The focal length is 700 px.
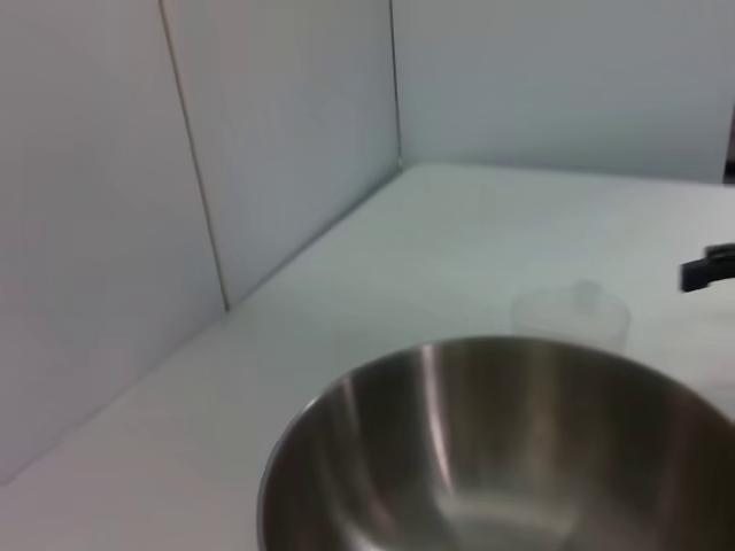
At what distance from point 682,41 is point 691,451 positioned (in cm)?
56.4

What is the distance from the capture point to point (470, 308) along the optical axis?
568mm

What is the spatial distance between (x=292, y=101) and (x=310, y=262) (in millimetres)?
156

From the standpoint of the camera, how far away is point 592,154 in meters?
0.841

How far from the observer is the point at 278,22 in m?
0.622

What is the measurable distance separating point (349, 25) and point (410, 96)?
15.7cm

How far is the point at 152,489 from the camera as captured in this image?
0.433m

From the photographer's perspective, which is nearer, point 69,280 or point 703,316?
point 69,280

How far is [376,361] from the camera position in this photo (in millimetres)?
378

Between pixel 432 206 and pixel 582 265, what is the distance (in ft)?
0.589

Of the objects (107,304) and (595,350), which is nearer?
(595,350)

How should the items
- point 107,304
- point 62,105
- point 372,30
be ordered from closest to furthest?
1. point 62,105
2. point 107,304
3. point 372,30

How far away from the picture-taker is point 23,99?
40.9 centimetres

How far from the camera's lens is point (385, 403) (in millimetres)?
380

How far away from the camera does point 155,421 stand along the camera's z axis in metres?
0.483

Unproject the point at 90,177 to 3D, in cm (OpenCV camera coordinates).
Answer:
(-17.7, -6.7, 46.4)

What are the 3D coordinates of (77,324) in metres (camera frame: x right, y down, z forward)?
(-0.194, 0.032, 0.484)
